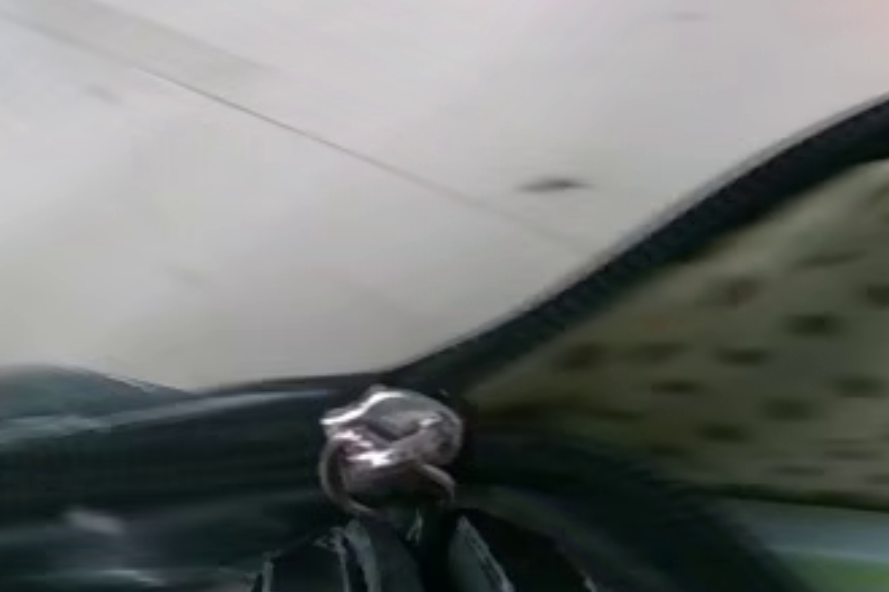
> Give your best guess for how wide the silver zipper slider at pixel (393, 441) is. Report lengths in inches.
~0.5 in.
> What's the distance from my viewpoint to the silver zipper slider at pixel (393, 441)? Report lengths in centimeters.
~9.3 cm.
